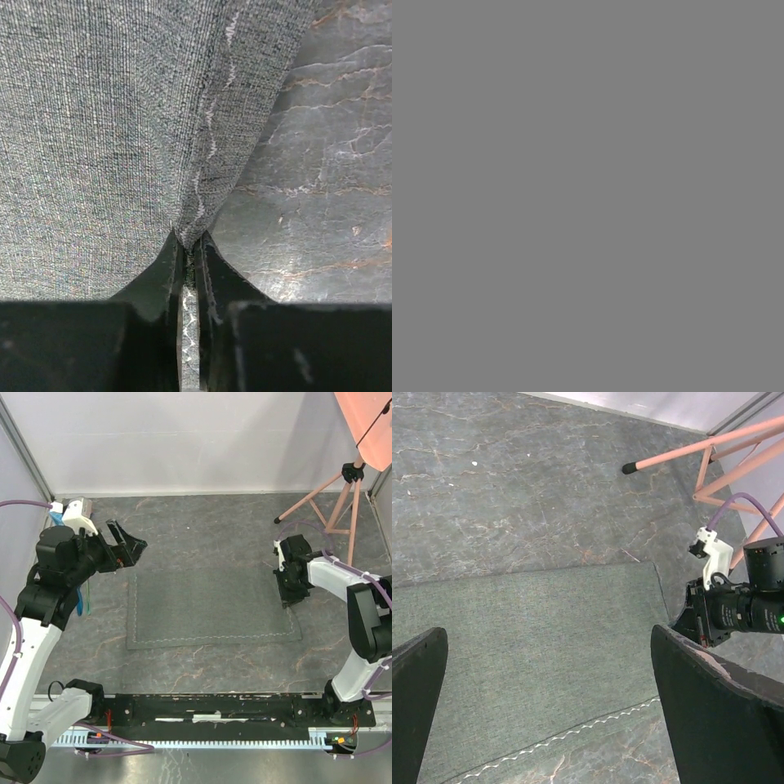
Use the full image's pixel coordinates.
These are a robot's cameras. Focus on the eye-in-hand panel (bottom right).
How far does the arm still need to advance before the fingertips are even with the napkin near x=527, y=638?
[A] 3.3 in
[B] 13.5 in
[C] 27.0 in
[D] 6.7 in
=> [D]
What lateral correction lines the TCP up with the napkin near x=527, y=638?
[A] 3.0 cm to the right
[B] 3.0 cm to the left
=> [B]
